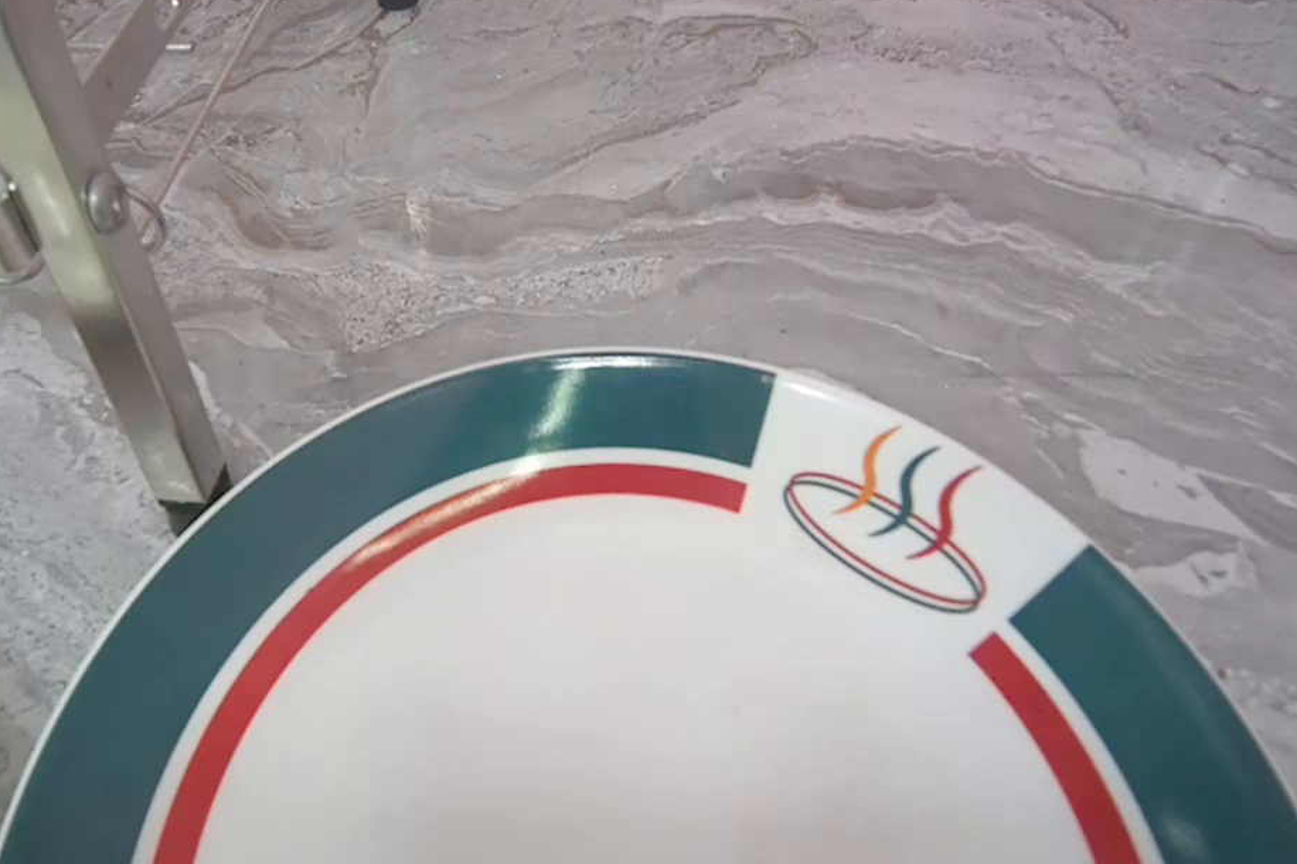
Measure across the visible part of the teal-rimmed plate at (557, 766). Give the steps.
True span ~ 20.2 cm
Opposite edges: (6, 826), (1287, 798)
Span in pixels = sqrt((1287 - 6)**2 + (826 - 798)**2) = 1281 px
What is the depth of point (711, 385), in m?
0.21
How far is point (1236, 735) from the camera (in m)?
0.15
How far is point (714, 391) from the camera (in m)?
0.21
